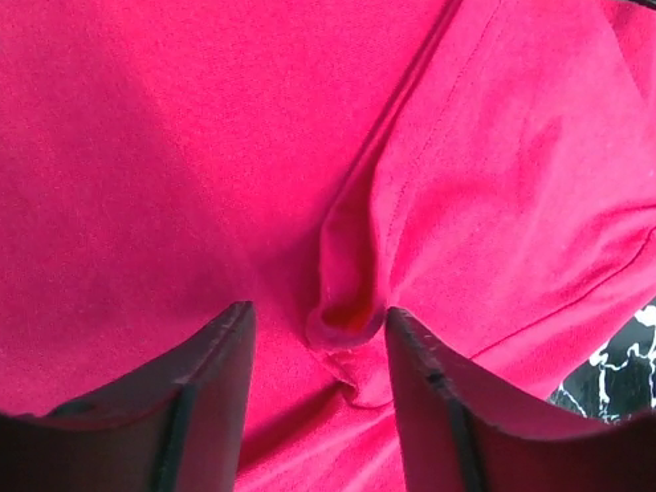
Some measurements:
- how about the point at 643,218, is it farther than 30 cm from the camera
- No.
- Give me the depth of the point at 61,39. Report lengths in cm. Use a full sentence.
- From the viewpoint of this photo, the point at 61,39 is 11.7 cm away.
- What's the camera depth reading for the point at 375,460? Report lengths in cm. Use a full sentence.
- The point at 375,460 sits 19.7 cm from the camera.
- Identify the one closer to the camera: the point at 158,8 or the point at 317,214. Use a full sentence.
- Of the point at 317,214 and the point at 158,8, the one nearer the lens is the point at 158,8.
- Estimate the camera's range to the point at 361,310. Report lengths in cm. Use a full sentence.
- Seen from the camera, the point at 361,310 lies at a depth of 16.3 cm.
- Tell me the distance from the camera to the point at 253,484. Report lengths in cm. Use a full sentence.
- The distance from the camera to the point at 253,484 comes out to 16.8 cm.
